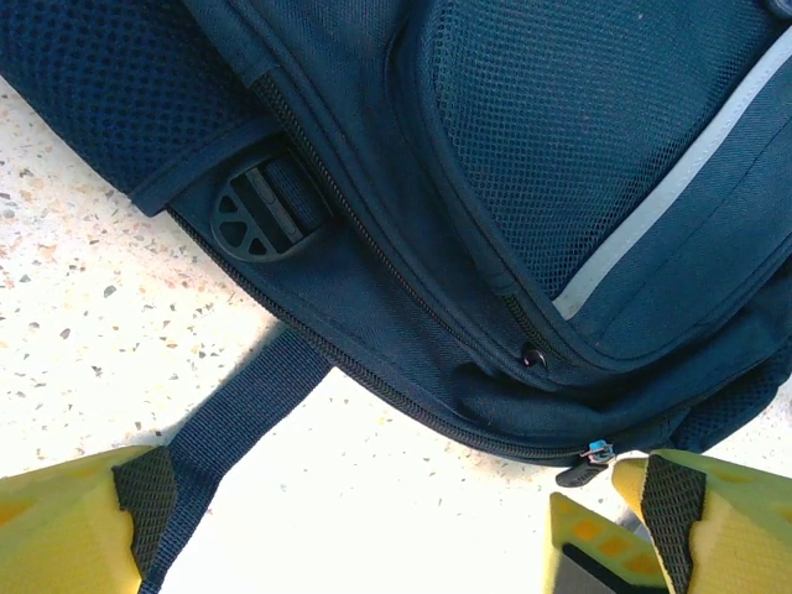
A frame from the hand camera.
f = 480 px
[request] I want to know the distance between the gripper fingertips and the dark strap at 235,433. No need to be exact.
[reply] The Euclidean distance from the gripper fingertips to the dark strap at 235,433 is 10cm.
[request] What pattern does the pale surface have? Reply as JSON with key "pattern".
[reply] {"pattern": "speckled"}
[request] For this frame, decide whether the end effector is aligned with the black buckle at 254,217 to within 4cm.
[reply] no
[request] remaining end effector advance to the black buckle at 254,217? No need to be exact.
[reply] The approach depth from the fingertips to the black buckle at 254,217 is about 7cm.
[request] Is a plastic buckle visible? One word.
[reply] Yes
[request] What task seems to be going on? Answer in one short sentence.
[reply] The gripper seems to be working a zipper on a dark blue backpack.
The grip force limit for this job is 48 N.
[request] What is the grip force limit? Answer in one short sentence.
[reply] The grip force limit is 48 N.
